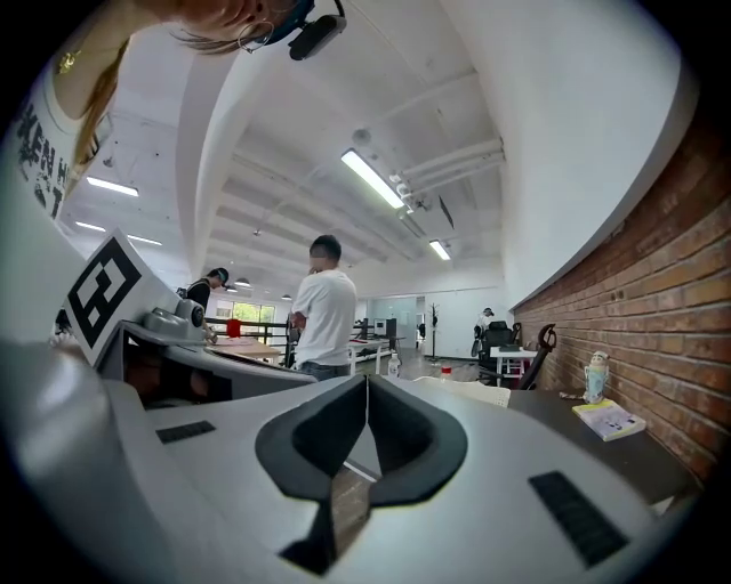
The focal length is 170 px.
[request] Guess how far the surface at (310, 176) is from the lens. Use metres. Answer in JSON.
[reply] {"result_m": 2.065}
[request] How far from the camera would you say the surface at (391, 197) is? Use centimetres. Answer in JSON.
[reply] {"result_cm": 232.0}
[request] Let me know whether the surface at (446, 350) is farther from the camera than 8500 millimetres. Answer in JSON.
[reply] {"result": false}
